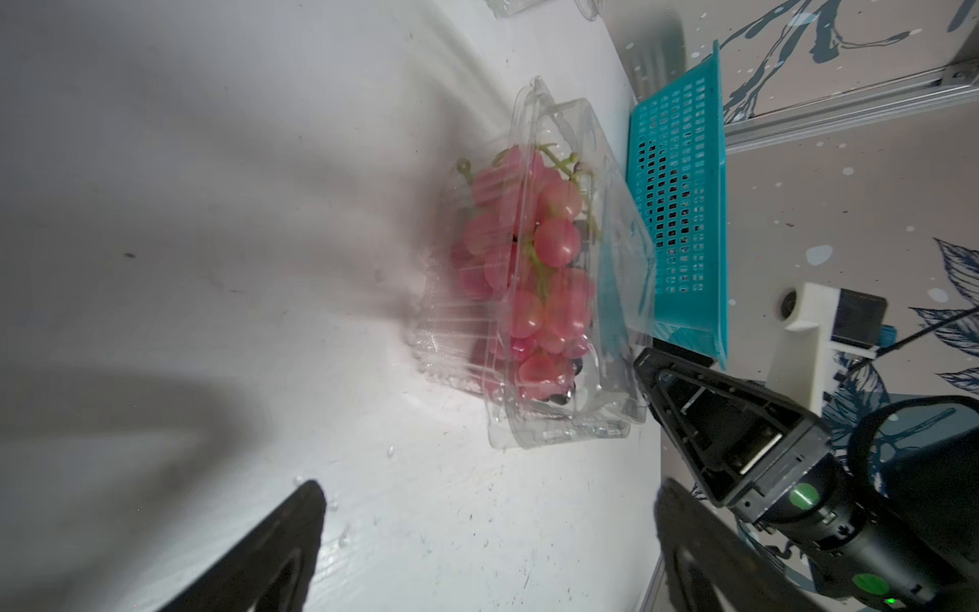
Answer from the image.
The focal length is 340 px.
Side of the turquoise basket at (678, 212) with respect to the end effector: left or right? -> right
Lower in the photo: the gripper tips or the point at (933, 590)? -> the point at (933, 590)
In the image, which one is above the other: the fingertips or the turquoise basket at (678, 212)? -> the turquoise basket at (678, 212)
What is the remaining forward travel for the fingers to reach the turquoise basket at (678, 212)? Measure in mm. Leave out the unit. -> 330
